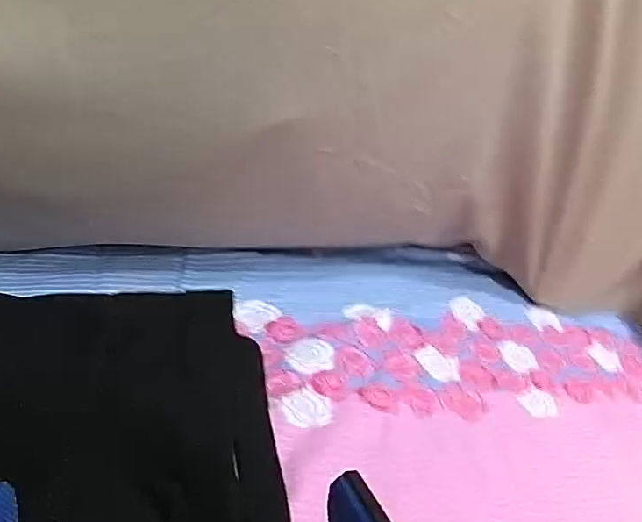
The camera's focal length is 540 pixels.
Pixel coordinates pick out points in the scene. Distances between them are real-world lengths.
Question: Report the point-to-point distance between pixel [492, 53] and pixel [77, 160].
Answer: 30.8 centimeters

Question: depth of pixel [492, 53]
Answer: 37.4 centimeters

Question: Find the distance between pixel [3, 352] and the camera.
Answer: 24.7 centimeters

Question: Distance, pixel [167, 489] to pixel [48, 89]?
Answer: 25.4 centimeters

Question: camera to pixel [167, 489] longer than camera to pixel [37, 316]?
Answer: no

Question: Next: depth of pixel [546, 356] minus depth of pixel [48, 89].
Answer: 14.3 centimeters

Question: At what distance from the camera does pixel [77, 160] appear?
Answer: 34.4 centimeters

